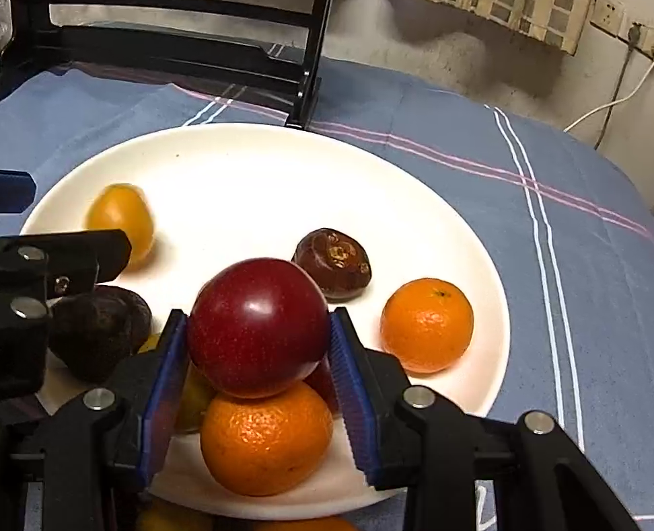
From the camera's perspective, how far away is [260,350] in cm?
10.2

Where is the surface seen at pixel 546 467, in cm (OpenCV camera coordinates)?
(4.1, 3.7, 6.1)

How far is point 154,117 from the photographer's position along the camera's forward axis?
0.329 m

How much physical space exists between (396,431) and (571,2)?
0.921 meters

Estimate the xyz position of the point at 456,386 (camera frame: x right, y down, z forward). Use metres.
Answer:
(0.062, 0.058, 0.184)

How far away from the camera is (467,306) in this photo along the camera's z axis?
0.186m

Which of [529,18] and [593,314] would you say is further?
[529,18]

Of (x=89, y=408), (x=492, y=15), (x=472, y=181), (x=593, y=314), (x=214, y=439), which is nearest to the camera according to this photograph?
(x=89, y=408)

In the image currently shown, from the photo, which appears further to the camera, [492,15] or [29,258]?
[492,15]

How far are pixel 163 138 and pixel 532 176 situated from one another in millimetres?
327

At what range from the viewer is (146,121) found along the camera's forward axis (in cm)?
32.1

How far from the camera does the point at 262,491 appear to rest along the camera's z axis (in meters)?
0.119

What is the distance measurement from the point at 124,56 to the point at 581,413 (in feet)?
1.621

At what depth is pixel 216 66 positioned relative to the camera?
1.165 ft

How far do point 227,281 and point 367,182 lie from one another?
189mm

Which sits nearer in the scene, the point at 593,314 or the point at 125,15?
the point at 593,314

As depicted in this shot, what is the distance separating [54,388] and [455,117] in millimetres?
443

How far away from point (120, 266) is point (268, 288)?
5.8cm

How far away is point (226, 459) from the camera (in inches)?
4.61

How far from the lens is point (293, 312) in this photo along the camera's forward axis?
106 mm

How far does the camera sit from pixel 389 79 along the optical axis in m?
0.479

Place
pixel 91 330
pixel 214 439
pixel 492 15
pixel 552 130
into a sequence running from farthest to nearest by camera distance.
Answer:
pixel 492 15, pixel 552 130, pixel 91 330, pixel 214 439

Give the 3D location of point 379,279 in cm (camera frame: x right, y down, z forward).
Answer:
(3.0, 0.8, 23.8)
